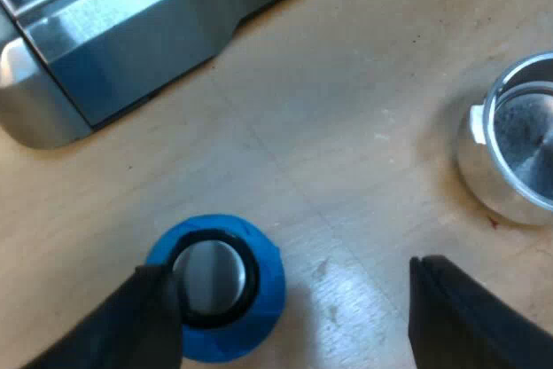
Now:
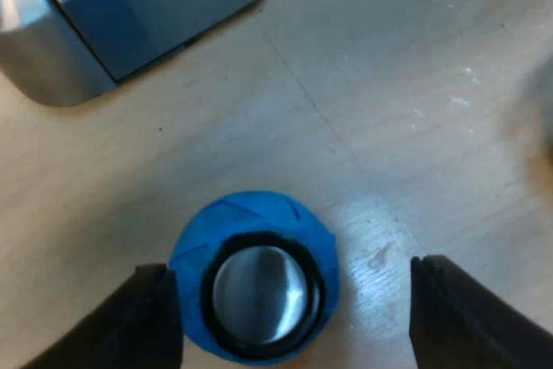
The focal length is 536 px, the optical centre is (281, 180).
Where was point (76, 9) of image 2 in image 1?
[59, 68]
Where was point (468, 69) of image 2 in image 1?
[386, 110]
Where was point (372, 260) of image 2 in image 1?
[315, 271]
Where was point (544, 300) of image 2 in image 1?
hidden
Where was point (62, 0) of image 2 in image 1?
[48, 61]
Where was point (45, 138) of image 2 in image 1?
[30, 179]
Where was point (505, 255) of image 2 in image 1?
hidden
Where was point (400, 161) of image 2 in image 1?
[334, 187]
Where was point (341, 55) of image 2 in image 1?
[281, 102]
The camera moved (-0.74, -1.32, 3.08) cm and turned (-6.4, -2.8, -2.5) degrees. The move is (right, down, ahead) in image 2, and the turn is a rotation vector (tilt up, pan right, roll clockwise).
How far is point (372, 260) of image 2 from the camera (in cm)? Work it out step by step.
Same point in image 1: (315, 271)
Lens distortion: small
Without the rotation = (315, 271) rotated by (6.4, 2.8, 2.5) degrees = (338, 213)
Shift in y = 213 - 260 = -47 px
Pixels from centre = 213 - 180 = 33 px
Depth = (focal length * move down - pixels from centre * move ahead) / shift = (536 * (-1.32) - 33 * 3.08) / (-47) = (-707.52 - 101.64) / (-47) = -809.16 / (-47) = 17.2 cm
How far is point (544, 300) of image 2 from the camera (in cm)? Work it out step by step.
Same point in image 1: hidden, so can't triangulate
Depth ~ 17.5 cm
